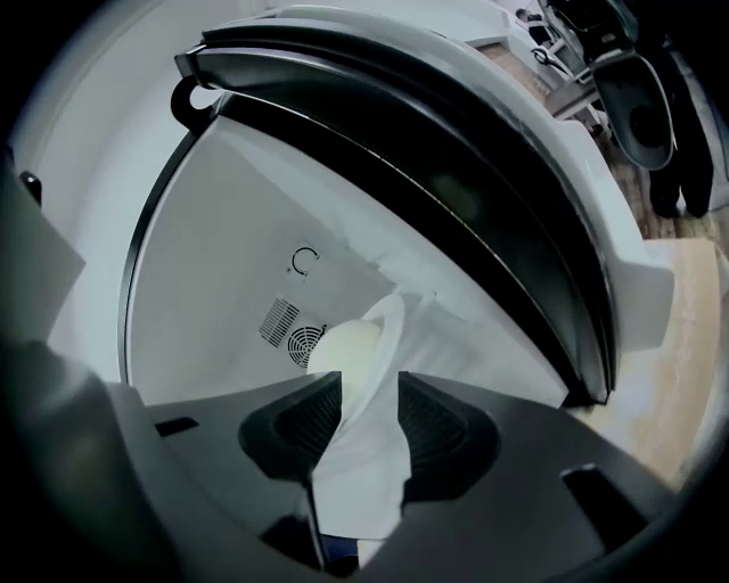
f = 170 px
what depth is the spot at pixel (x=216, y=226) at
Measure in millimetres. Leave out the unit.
256
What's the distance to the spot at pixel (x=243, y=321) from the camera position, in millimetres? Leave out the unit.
280
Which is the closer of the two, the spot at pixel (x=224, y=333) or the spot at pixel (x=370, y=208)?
spot at pixel (x=370, y=208)
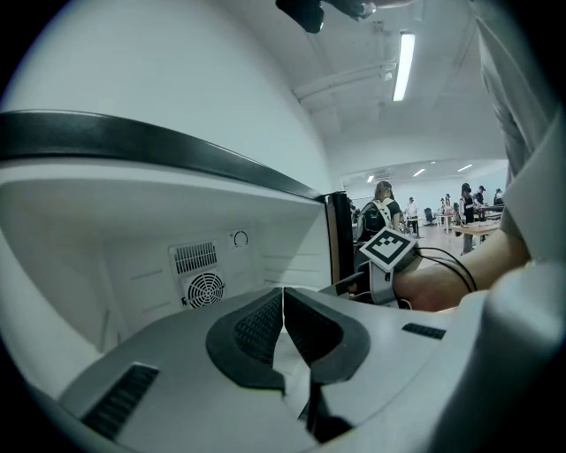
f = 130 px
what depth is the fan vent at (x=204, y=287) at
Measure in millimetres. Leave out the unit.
234
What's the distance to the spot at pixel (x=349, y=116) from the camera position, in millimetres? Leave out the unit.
2156
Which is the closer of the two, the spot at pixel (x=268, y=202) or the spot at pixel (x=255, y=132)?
spot at pixel (x=268, y=202)
